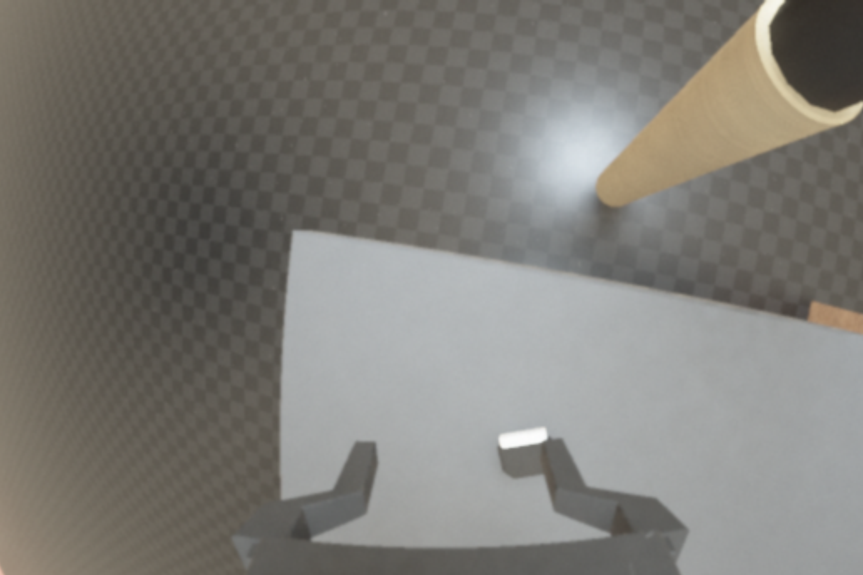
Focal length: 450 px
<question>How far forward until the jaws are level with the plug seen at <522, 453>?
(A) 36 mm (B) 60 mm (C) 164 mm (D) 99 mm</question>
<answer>(D)</answer>
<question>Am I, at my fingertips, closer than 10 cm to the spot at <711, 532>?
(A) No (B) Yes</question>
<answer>(A)</answer>
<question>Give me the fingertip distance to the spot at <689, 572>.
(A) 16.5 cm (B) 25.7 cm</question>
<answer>(B)</answer>
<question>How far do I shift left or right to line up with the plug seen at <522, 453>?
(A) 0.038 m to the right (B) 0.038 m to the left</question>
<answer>(A)</answer>
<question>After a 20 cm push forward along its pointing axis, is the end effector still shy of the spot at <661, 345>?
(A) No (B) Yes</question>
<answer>(A)</answer>
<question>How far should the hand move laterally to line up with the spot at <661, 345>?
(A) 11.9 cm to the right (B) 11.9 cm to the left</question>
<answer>(A)</answer>
